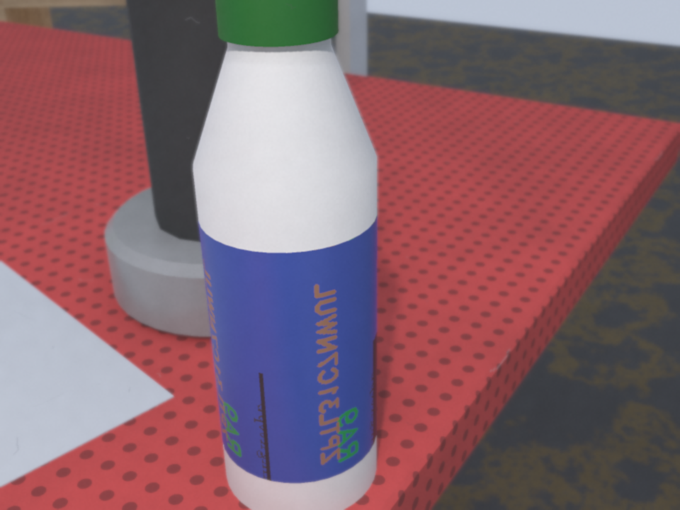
depth to the bottle near 290,259:
20.5 cm
distance camera to point 193,64:
30.0 cm
point 348,464 observed depth:
24.4 cm
camera range to point 146,210:
36.5 cm
direct distance the bottle near 290,259–point 272,200:
1.7 cm
